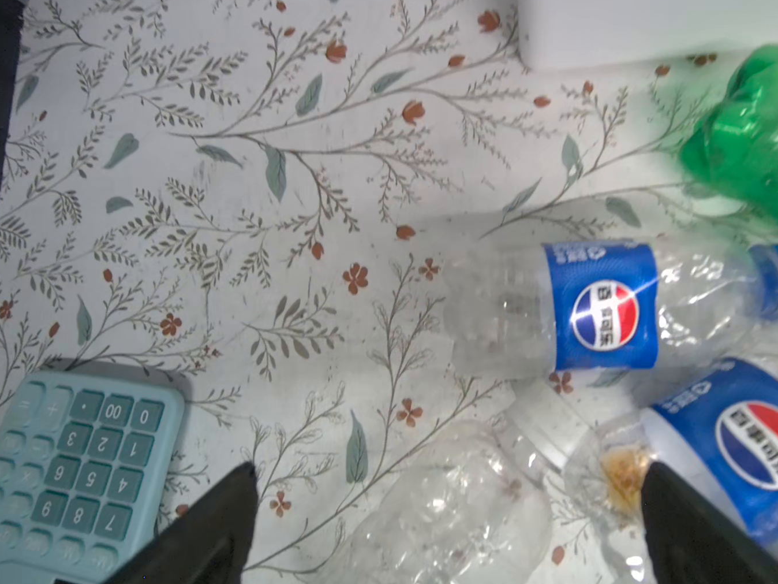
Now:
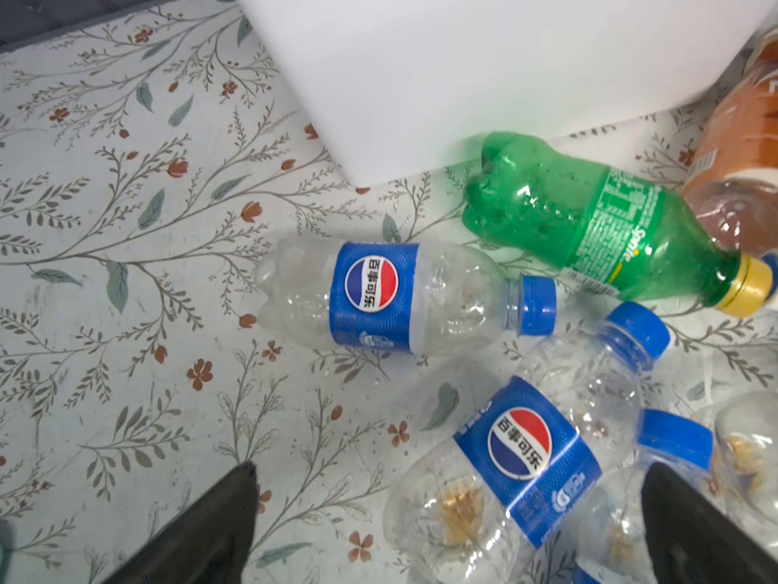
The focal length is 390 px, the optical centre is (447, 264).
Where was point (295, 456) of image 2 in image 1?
[448, 380]
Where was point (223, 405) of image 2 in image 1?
[378, 314]
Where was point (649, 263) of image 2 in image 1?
out of view
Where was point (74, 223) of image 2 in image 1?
[233, 100]
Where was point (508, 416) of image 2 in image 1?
[744, 408]
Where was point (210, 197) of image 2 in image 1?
[370, 90]
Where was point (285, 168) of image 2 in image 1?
[453, 65]
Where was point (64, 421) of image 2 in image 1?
[229, 297]
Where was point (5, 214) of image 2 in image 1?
[171, 83]
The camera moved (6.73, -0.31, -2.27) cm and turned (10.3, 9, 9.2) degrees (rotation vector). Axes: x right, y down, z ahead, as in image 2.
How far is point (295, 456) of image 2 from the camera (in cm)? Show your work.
Same point in image 1: (448, 380)
Lens distortion: small, but non-square pixels can throw off triangulation
Depth by eye: about 22.0 cm
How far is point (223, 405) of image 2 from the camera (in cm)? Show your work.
Same point in image 1: (378, 314)
Lens distortion: small, but non-square pixels can throw off triangulation
Depth by eye: about 23.2 cm
